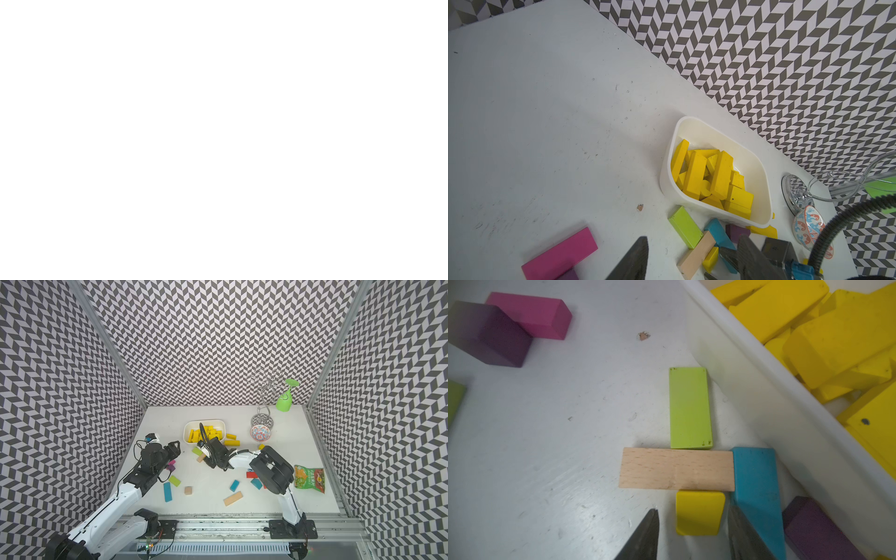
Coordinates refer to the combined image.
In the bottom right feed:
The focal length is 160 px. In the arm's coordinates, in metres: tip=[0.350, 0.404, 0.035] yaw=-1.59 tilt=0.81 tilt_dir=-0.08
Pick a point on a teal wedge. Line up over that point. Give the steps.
Teal wedge: at (756, 481)
Spot straight below the gripper: (690, 516)
Error right in the picture ≈ 0.040 m
Error up in the picture ≈ 0.019 m
Picture right, in the arm's axes = (cos(yaw), sin(yaw)) = (cos(-1.59), sin(-1.59)) = (-0.019, -1.000)
Picture up, in the arm's axes = (-sin(yaw), cos(yaw)) = (1.000, -0.019)
Move = error right × picture right + error up × picture up = 0.040 × (-0.019, -1.000) + 0.019 × (1.000, -0.019) = (0.018, -0.040) m
Goal = tip + move = (0.350, 0.404) + (0.018, -0.040) = (0.368, 0.364) m
Length of the move = √(0.018² + (-0.040)²) = 0.044 m
Lined up before moving (within 0.02 m)? 0.044 ≥ 0.02, so no
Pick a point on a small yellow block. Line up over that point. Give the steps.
Small yellow block: at (700, 514)
Spot straight below the gripper: (690, 516)
Error right in the picture ≈ 0.005 m
Error up in the picture ≈ 0.001 m
Picture right, in the arm's axes = (cos(yaw), sin(yaw)) = (cos(-1.59), sin(-1.59)) = (-0.019, -1.000)
Picture up, in the arm's axes = (-sin(yaw), cos(yaw)) = (1.000, -0.019)
Move = error right × picture right + error up × picture up = 0.005 × (-0.019, -1.000) + 0.001 × (1.000, -0.019) = (0.001, -0.005) m
Goal = tip + move = (0.350, 0.404) + (0.001, -0.005) = (0.351, 0.399) m
Length of the move = √(0.001² + (-0.005)²) = 0.005 m
Lined up before moving (within 0.02 m)? 0.005 < 0.02, so yes
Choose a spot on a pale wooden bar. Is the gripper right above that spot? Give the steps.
Pale wooden bar: at (675, 469)
Spot straight below the gripper: (690, 516)
Error right in the picture ≈ -0.009 m
Error up in the picture ≈ 0.025 m
Picture right, in the arm's axes = (cos(yaw), sin(yaw)) = (cos(-1.59), sin(-1.59)) = (-0.019, -1.000)
Picture up, in the arm's axes = (-sin(yaw), cos(yaw)) = (1.000, -0.019)
Move = error right × picture right + error up × picture up = -0.009 × (-0.019, -1.000) + 0.025 × (1.000, -0.019) = (0.025, 0.009) m
Goal = tip + move = (0.350, 0.404) + (0.025, 0.009) = (0.375, 0.413) m
Length of the move = √(0.025² + 0.009²) = 0.027 m
Lined up (within 0.02 m)? 0.027 ≥ 0.02, so no
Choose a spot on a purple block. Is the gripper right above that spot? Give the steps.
Purple block: at (816, 530)
Spot straight below the gripper: (690, 516)
Error right in the picture ≈ 0.072 m
Error up in the picture ≈ -0.006 m
Picture right, in the arm's axes = (cos(yaw), sin(yaw)) = (cos(-1.59), sin(-1.59)) = (-0.019, -1.000)
Picture up, in the arm's axes = (-sin(yaw), cos(yaw)) = (1.000, -0.019)
Move = error right × picture right + error up × picture up = 0.072 × (-0.019, -1.000) + (-0.006) × (1.000, -0.019) = (-0.007, -0.072) m
Goal = tip + move = (0.350, 0.404) + (-0.007, -0.072) = (0.343, 0.332) m
Length of the move = √((-0.007)² + (-0.072)²) = 0.072 m
Lined up (within 0.02 m)? 0.072 ≥ 0.02, so no
